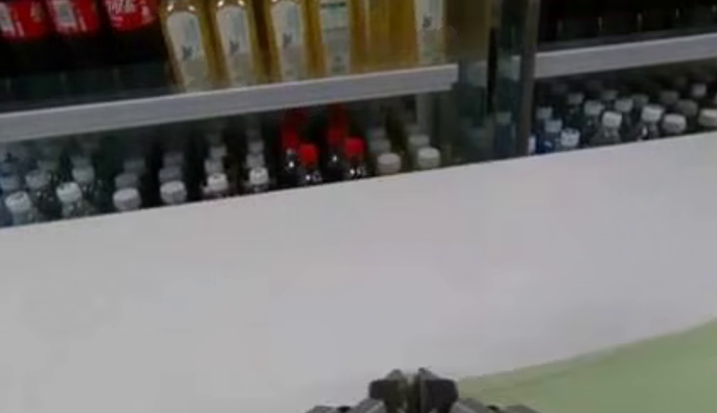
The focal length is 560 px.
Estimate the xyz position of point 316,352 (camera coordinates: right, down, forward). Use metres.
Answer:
(-0.019, 0.066, 0.248)

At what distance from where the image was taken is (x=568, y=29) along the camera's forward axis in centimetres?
94.5

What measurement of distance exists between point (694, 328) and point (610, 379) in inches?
2.19

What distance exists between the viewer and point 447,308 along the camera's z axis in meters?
0.269

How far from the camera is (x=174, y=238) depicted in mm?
341

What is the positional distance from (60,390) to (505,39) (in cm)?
72.7

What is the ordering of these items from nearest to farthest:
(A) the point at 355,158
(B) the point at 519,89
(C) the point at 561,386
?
(C) the point at 561,386 < (B) the point at 519,89 < (A) the point at 355,158

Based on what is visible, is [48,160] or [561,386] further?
[48,160]

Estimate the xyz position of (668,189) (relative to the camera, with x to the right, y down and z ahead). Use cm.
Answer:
(20.1, -1.1, 35.8)

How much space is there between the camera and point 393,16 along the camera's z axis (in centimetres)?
88.5

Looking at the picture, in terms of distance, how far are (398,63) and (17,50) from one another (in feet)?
1.772

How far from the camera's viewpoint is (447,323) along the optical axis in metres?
0.260

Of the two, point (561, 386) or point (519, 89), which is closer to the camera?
point (561, 386)

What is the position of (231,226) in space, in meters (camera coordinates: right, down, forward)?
(-0.078, 0.013, 0.349)

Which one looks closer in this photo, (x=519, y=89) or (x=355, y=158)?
(x=519, y=89)

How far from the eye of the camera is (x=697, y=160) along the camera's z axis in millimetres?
391

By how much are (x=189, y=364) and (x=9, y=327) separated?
102 millimetres

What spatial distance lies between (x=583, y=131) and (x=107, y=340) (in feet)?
3.217

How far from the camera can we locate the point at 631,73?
122.7 cm

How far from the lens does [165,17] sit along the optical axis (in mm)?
818

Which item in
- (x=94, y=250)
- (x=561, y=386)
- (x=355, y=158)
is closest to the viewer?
(x=561, y=386)

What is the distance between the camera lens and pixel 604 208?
344mm

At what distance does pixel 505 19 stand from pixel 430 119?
0.930 feet
